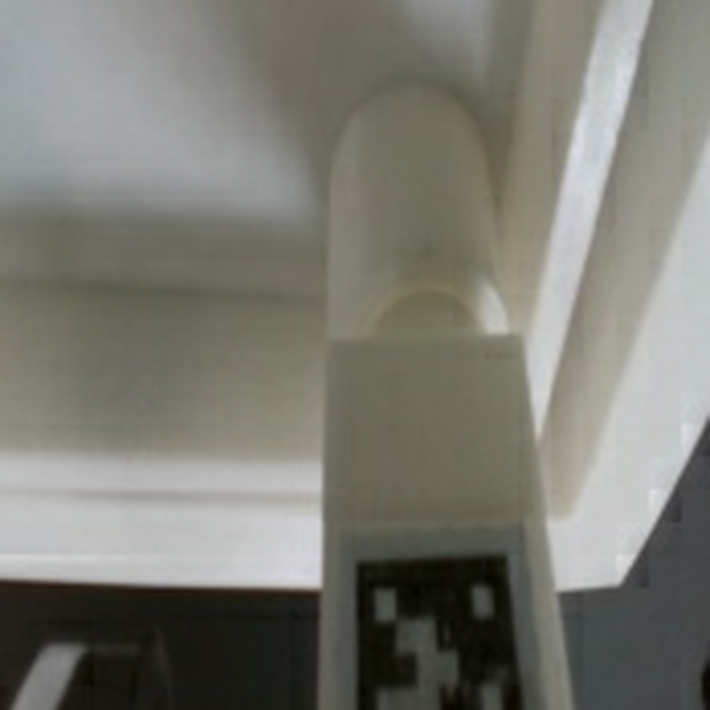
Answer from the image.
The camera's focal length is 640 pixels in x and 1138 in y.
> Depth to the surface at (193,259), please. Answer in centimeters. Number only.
14.2
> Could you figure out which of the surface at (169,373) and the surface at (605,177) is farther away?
surface at (169,373)
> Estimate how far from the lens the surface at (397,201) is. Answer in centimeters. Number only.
11.2
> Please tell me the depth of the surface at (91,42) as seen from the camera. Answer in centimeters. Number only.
11.9
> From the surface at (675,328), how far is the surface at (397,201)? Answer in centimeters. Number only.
5.2
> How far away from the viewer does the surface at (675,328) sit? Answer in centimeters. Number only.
11.3
